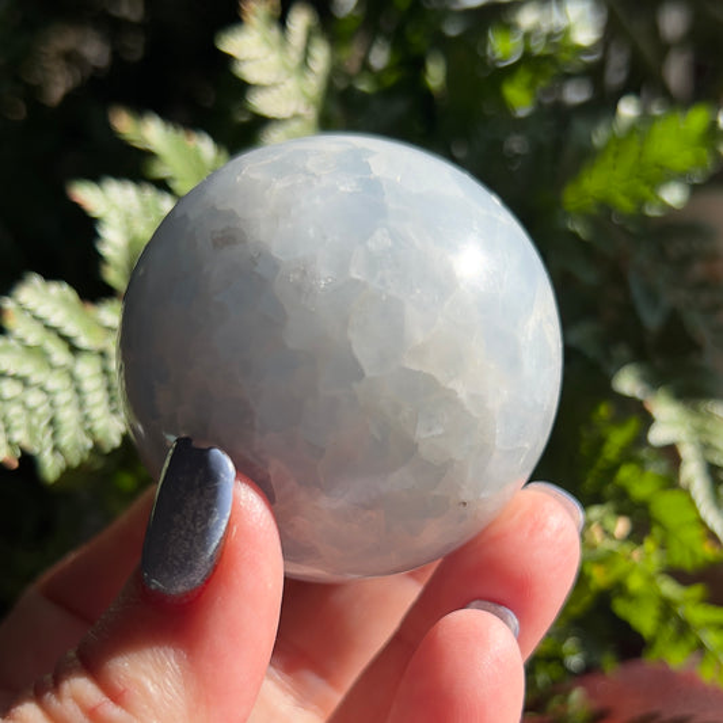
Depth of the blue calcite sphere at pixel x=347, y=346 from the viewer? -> That's 6.4 in.
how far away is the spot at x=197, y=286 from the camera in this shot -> Estimated at 6.5 in.
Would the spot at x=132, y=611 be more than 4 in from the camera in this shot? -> Yes.
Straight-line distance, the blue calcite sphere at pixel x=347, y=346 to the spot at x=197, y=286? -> roughly 0.8 in
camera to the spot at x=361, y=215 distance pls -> Roughly 6.6 in.
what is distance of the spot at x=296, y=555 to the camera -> The camera is 7.0 in from the spot at x=296, y=555.
